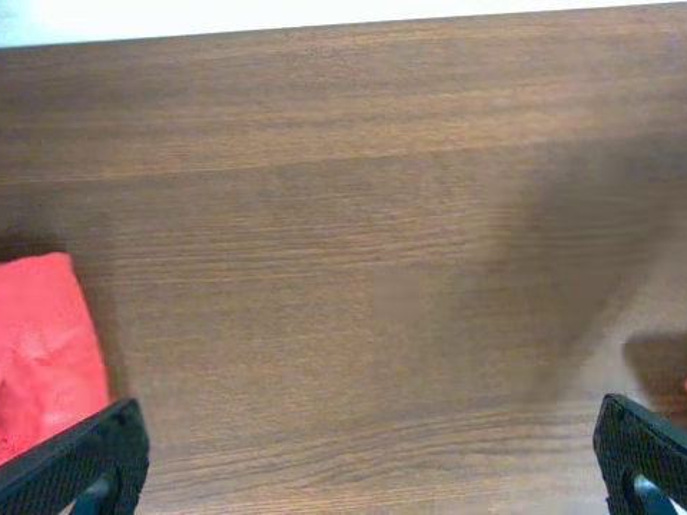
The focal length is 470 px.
Operator: Find the distance between the folded shirt seen at (2, 359) and the camera.
Options: 776 mm | 78 mm | 361 mm | 168 mm
Robot: 361 mm
Operator: Find the distance between the spot at (248, 382) and the camera.
Options: 258 mm | 385 mm
Robot: 385 mm
Operator: Find the distance between the spot at (334, 175) and the camera.
Options: 426 mm | 838 mm | 217 mm
Robot: 426 mm
Operator: Find the distance between the spot at (161, 362) and the camera.
Options: 392 mm | 591 mm
Robot: 392 mm
Operator: Find the distance between the spot at (161, 468) and the camera.
Options: 573 mm | 372 mm
Robot: 372 mm
Operator: Find the distance between the spot at (637, 445) and the camera.
Options: 165 mm | 36 mm | 77 mm
Robot: 77 mm
Operator: i need the depth for the spot at (272, 271)
Options: 1117 mm | 407 mm | 1850 mm | 674 mm
Robot: 407 mm
Operator: Is the spot at (188, 368) more than 170 mm from where the picture was taken?
Options: No | Yes
Robot: Yes
